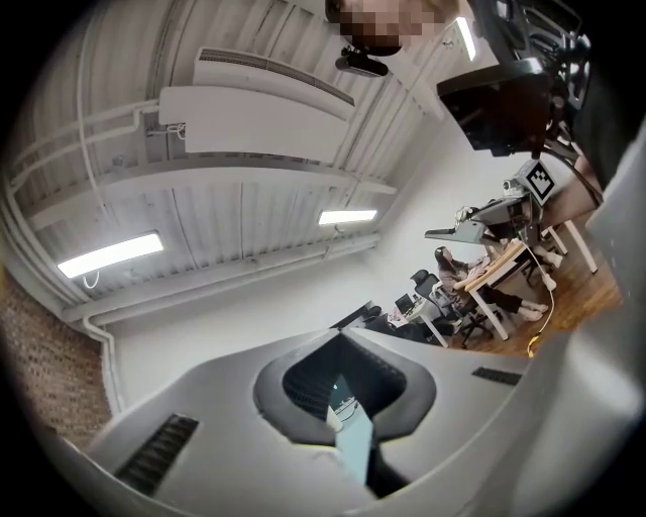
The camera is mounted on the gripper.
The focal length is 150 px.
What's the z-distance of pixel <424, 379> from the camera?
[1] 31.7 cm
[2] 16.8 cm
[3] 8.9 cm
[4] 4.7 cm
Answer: 4
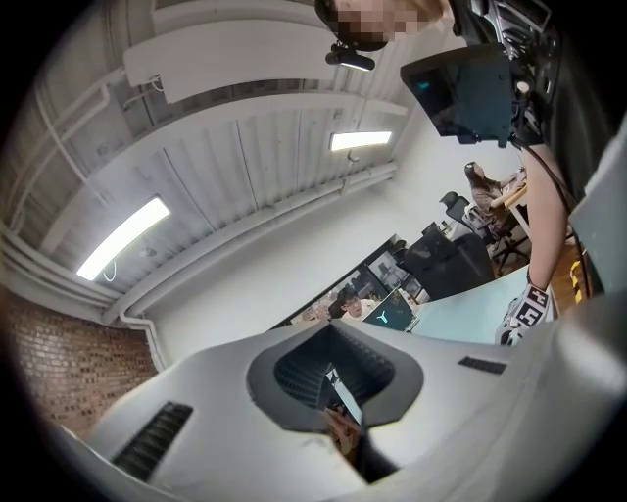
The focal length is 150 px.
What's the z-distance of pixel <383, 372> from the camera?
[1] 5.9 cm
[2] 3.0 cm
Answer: 1
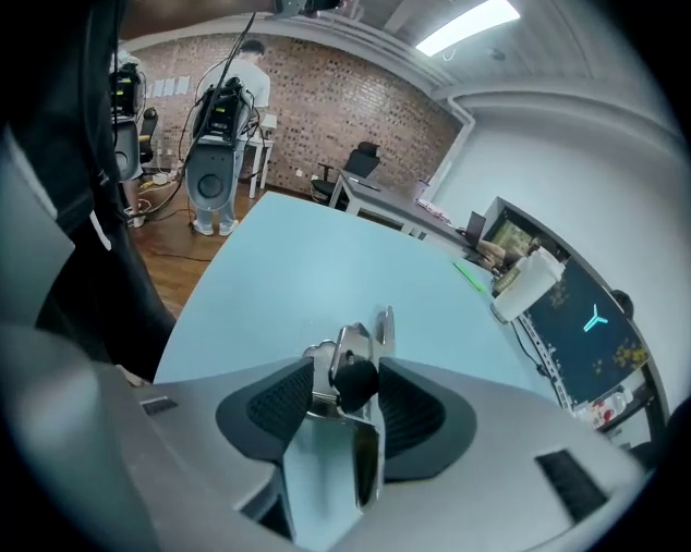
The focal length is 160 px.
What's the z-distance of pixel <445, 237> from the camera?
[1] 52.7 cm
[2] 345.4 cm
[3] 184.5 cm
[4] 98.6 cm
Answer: 4
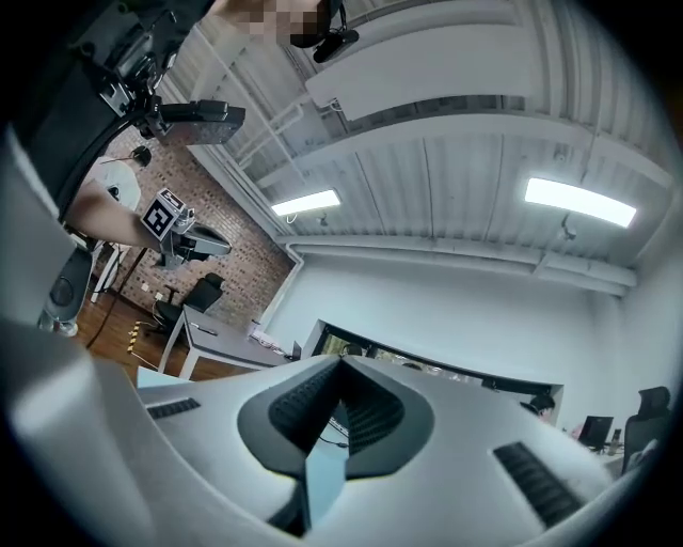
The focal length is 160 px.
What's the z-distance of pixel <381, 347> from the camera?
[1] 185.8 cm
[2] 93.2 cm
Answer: 1
